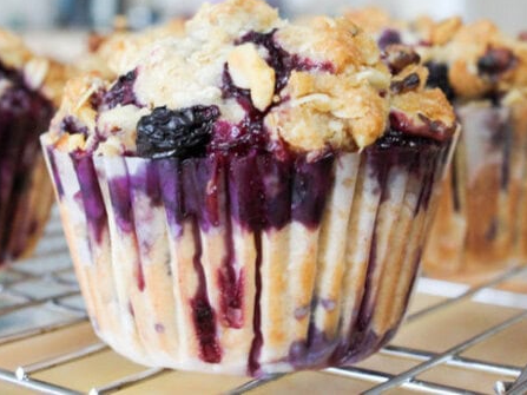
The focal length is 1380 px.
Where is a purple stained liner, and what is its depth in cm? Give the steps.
Pixel: (257, 214)
Edges: (59, 185), (416, 267)
Size in the image = sqrt((416 - 59)^2 + (267 - 185)^2) = 366 px
Real size ≈ 6.0 cm
Depth = focal length * real size / size in the image = 1380 * 6.0 / 366 = 22.6 cm
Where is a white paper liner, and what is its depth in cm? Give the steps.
Pixel: (285, 265)
Edges: (73, 258), (416, 265)
Size in the image = sqrt((416 - 73)^2 + (265 - 258)^2) = 343 px
Real size ≈ 5.8 cm
Depth = focal length * real size / size in the image = 1380 * 5.8 / 343 = 23.3 cm
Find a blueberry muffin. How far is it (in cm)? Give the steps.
Pixel: (248, 191)
Edges: (71, 244), (453, 131)
Size in the image = sqrt((453 - 71)^2 + (244 - 131)^2) = 398 px
Real size ≈ 6.6 cm
Depth = focal length * real size / size in the image = 1380 * 6.6 / 398 = 22.9 cm
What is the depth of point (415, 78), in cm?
24.0
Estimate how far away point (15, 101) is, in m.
0.299
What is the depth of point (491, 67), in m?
0.288
